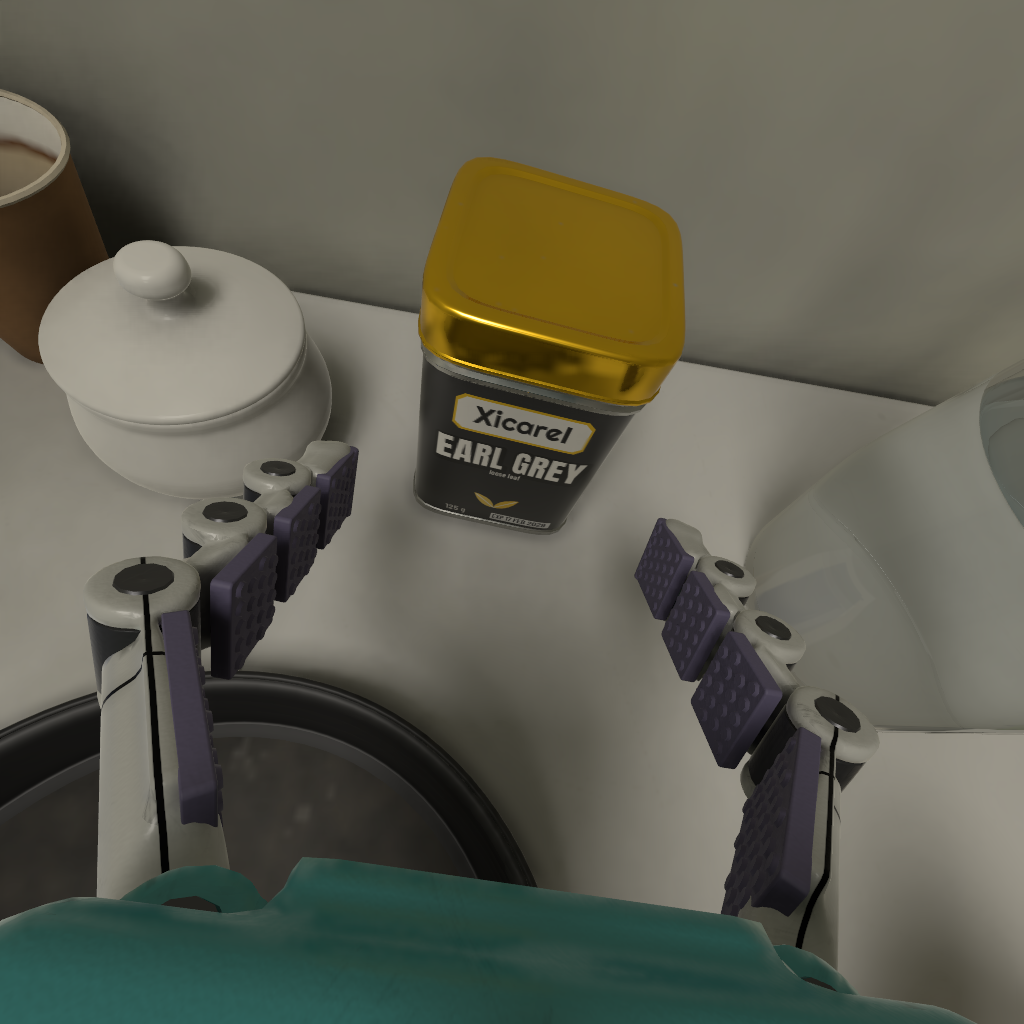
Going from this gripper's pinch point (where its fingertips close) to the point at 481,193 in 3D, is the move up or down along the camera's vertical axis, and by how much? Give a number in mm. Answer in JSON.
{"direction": "up", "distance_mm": 104}

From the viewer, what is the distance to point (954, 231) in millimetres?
238

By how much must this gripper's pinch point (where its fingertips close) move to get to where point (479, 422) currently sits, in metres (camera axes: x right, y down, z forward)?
(-0.009, -0.035, 0.022)

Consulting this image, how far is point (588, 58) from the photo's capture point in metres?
0.186

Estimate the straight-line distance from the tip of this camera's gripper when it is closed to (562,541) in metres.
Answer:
0.095

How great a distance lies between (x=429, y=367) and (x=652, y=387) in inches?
2.65

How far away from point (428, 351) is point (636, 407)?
0.215 ft

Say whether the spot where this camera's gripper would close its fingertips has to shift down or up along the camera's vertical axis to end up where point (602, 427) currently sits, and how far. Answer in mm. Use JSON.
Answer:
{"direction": "up", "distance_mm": 33}

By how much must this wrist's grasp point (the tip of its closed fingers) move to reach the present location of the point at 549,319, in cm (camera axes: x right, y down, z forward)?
(1.2, -5.8, -1.1)

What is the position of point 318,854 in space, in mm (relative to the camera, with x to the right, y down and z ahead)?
(-63, 111, 166)

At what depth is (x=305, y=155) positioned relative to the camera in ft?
0.716

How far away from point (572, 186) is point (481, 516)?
0.427 feet

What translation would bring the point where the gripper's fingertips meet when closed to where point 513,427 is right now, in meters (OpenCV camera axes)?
(0.003, -0.034, 0.022)

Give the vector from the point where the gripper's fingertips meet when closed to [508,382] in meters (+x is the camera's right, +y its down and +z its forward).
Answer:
(0.001, -0.044, 0.003)

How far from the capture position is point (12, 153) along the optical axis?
0.201m

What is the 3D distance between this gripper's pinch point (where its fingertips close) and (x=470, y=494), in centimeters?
6.8

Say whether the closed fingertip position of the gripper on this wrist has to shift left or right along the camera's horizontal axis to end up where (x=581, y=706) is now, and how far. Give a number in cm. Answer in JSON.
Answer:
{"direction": "right", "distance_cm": 3.0}

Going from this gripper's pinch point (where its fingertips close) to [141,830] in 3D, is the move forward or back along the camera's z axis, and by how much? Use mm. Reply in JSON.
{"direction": "back", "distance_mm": 95}

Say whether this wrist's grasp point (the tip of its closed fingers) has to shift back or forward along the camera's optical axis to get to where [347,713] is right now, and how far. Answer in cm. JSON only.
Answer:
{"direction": "forward", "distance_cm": 2.1}

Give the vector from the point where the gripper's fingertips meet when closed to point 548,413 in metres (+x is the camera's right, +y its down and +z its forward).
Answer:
(0.014, -0.037, 0.013)
